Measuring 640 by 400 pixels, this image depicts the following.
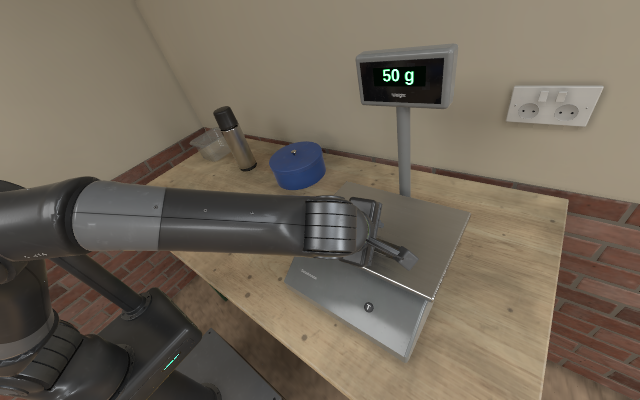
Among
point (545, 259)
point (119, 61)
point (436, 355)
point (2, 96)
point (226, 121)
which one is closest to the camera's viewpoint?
point (436, 355)

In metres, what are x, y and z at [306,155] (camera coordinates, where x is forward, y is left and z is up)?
(0.925, 0.048, 0.159)

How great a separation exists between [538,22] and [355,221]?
1.865ft

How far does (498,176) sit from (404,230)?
0.407m

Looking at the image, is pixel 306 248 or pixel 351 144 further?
pixel 351 144

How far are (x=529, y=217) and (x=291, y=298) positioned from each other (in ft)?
1.995

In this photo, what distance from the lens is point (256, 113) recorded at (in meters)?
1.254

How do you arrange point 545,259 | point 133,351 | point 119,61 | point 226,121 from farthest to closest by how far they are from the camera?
point 119,61 → point 226,121 → point 133,351 → point 545,259

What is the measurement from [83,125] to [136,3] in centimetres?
65.2

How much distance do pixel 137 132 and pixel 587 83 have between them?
5.862ft

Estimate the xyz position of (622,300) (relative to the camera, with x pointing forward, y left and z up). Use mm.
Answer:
(761, -888, -295)

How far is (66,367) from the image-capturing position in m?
0.558

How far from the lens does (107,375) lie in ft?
1.970

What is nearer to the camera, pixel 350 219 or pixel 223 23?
pixel 350 219

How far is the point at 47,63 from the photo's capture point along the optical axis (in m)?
1.106

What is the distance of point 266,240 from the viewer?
0.292 metres

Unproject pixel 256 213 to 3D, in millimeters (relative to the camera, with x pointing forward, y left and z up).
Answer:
(290, 71, -15)

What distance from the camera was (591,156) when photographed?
0.591 metres

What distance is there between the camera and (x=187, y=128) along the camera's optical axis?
1619mm

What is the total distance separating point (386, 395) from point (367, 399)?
0.033 meters

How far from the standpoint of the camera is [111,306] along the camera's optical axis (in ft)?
5.054

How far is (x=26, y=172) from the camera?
3.734ft

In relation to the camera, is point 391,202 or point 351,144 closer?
point 391,202
